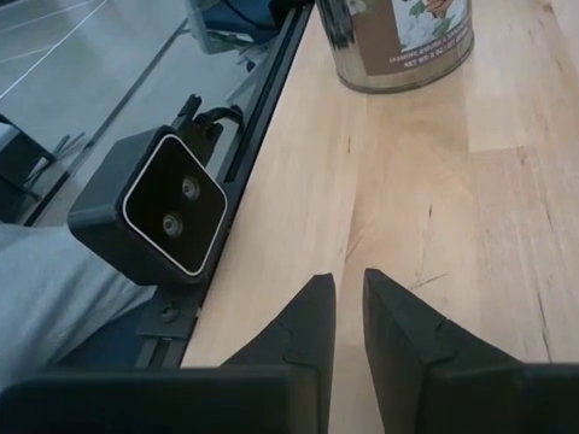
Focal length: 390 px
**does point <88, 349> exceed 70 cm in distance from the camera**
No

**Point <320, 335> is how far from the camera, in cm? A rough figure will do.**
Around 7 cm

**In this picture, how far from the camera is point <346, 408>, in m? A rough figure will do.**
Around 0.12 m

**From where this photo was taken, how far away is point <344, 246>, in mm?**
Around 154 mm

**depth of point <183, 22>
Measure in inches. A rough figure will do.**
Around 110 in

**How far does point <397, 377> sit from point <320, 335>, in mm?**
Around 21 mm

